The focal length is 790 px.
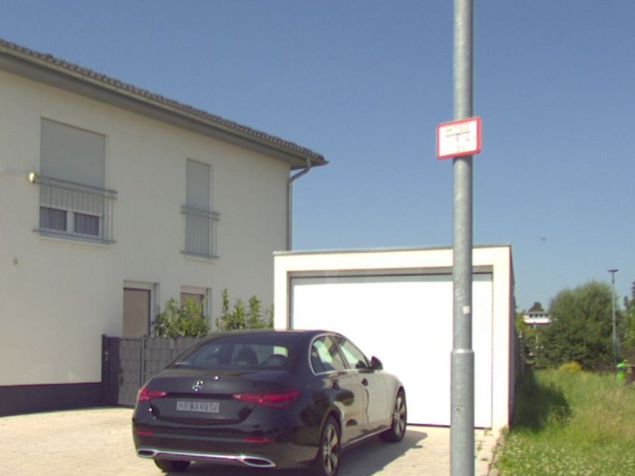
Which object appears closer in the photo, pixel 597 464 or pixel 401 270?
pixel 597 464

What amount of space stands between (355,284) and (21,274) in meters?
5.48

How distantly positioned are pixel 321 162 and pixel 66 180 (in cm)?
777

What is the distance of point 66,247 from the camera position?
1357 cm

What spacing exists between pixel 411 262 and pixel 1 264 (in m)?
6.43

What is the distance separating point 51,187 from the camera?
13.5 meters

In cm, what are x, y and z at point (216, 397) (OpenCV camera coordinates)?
(-87, 135, 680)

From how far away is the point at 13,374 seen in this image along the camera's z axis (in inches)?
482

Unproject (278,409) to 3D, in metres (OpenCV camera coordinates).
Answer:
(-0.32, 1.39, 6.58)

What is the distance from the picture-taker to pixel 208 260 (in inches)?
669

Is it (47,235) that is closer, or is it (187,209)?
(47,235)

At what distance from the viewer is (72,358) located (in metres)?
13.4

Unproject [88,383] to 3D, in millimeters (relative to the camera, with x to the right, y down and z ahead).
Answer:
(-4131, 2538, 13771)

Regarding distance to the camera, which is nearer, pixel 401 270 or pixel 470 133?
pixel 470 133

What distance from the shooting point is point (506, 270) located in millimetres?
11437

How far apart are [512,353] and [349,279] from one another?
2418mm

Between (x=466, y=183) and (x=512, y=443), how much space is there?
594 centimetres

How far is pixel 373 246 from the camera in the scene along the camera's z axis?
38.9 feet

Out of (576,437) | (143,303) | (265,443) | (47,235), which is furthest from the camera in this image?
(143,303)

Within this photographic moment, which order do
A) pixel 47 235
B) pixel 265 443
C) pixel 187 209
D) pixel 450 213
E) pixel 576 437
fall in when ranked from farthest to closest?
pixel 187 209 → pixel 47 235 → pixel 576 437 → pixel 265 443 → pixel 450 213

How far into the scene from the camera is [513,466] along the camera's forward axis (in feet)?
27.4

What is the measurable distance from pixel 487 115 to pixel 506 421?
729 cm

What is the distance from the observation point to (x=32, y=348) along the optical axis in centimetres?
1266
